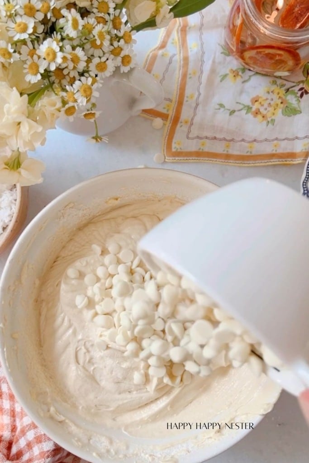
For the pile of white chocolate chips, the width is 10.2 centimeters.
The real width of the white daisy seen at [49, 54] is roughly 2.4 centimeters.
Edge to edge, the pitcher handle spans 3.8 centimeters.
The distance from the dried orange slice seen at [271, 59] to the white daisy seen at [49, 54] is 27.1 centimeters.
